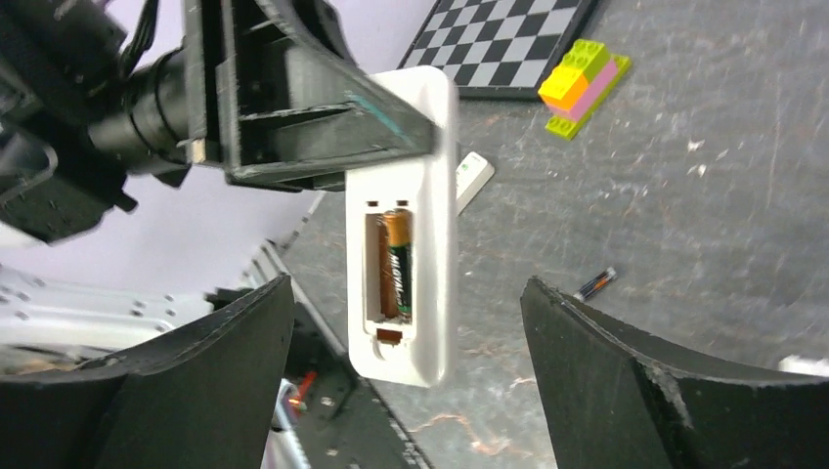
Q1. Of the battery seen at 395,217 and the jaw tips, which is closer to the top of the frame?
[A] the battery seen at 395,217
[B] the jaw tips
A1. A

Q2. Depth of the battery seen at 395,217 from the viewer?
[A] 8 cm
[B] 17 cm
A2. B

